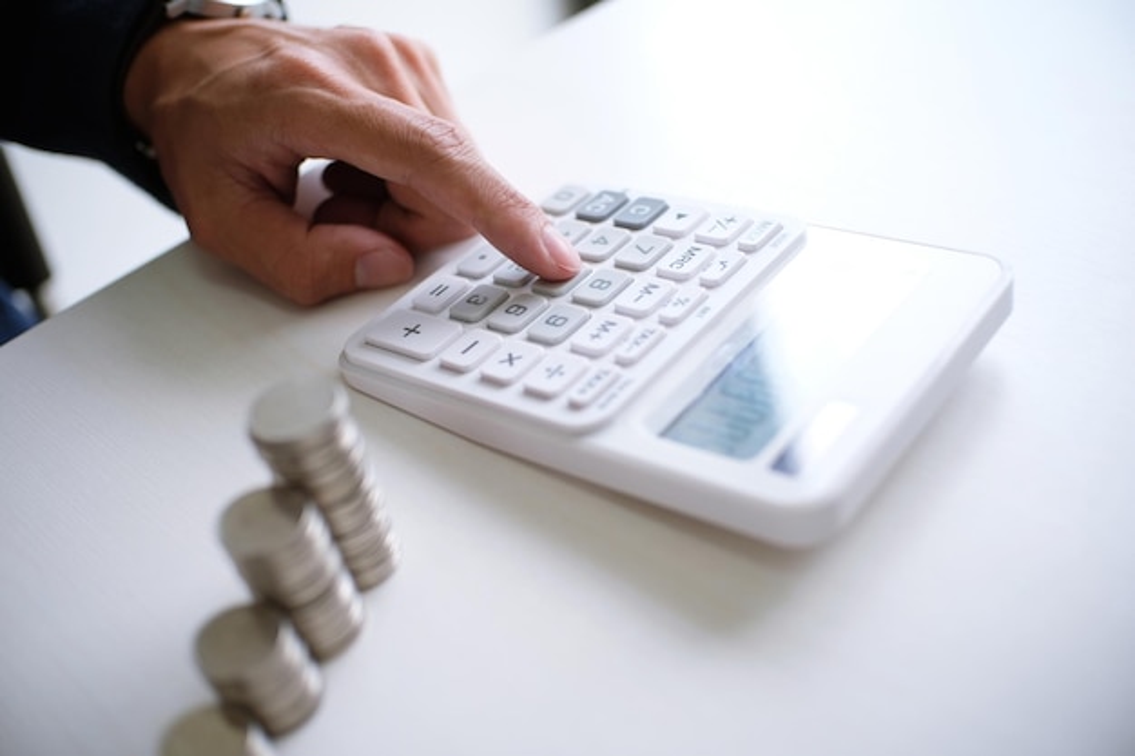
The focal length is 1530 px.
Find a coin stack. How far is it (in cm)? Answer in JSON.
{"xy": [327, 470], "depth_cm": 29.5}
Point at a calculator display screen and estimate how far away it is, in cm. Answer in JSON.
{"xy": [791, 352], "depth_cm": 33.7}
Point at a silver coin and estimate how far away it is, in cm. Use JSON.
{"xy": [247, 648], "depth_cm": 28.1}
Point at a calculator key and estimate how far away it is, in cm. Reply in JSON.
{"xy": [412, 334], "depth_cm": 36.6}
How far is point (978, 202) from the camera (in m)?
0.395
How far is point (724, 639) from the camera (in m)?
0.298
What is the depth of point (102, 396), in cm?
38.1
